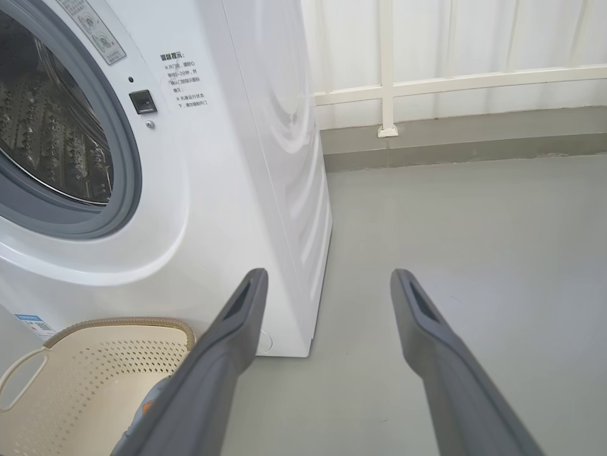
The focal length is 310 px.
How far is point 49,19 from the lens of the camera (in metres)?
0.28

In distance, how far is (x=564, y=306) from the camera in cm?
51.7

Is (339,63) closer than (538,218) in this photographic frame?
No

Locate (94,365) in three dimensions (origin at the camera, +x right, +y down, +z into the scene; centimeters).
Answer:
(-36.9, 24.3, 55.8)

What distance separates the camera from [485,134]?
0.99 m

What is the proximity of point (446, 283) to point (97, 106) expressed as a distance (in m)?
0.63

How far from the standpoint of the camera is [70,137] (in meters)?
0.53

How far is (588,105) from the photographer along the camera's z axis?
1.03 m

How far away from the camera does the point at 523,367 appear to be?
17.82 inches

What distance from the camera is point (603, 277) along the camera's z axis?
0.55m

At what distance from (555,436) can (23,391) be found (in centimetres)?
75.1

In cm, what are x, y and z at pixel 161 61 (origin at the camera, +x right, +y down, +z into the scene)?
(-12.2, -14.2, 27.0)

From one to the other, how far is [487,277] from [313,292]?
35.4cm

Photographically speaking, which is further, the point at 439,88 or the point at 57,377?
the point at 439,88

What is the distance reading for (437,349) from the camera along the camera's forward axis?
7.0 cm

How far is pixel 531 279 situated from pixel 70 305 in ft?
2.75

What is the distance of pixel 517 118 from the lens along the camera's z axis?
1051mm

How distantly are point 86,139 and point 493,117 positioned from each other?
48.57 inches

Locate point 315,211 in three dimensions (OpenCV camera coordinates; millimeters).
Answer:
(26, -33, 628)

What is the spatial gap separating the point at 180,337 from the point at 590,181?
1.07 meters

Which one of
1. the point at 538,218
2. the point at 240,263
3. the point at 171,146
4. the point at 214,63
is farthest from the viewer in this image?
the point at 538,218

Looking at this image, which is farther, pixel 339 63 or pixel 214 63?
pixel 339 63

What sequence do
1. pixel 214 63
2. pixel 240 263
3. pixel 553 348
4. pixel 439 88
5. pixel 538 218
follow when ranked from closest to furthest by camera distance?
1. pixel 214 63
2. pixel 240 263
3. pixel 553 348
4. pixel 538 218
5. pixel 439 88
